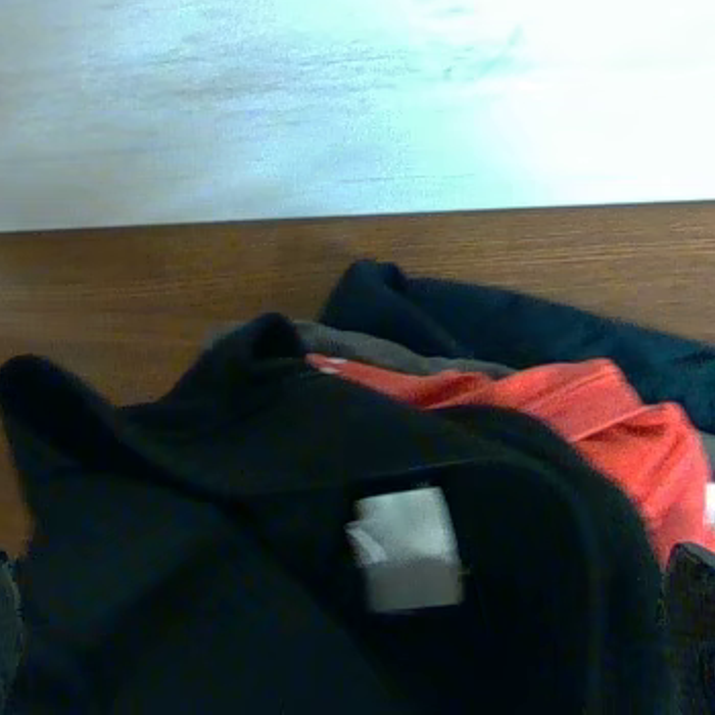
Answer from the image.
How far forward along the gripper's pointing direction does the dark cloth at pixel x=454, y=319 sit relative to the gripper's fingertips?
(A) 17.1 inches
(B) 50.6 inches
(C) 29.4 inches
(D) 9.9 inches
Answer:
D
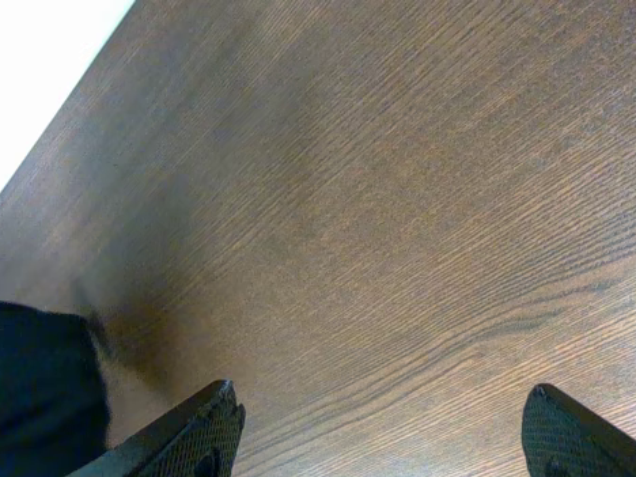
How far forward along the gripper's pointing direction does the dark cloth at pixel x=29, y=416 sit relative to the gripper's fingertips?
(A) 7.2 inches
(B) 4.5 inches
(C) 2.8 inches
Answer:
A
